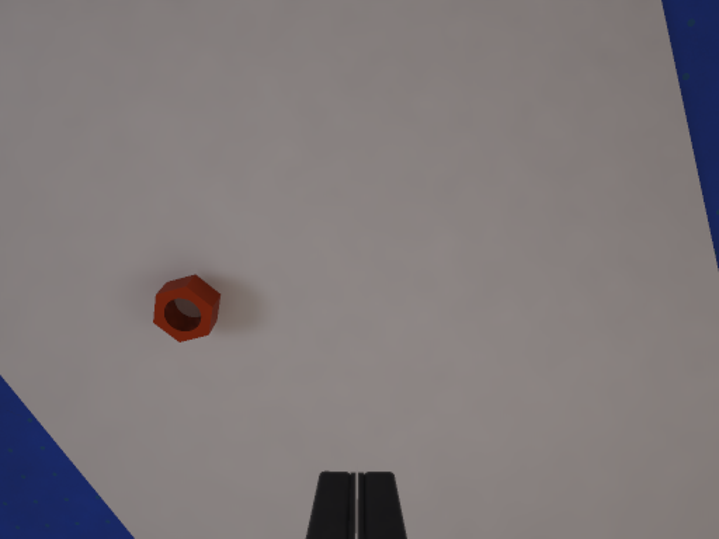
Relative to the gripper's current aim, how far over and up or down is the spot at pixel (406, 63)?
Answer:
Right: 0.02 metres, then up: 0.07 metres.
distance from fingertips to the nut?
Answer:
0.17 metres.
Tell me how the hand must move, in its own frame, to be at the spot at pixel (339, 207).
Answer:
Left: 0.01 metres, then up: 0.02 metres, then forward: 0.15 metres.
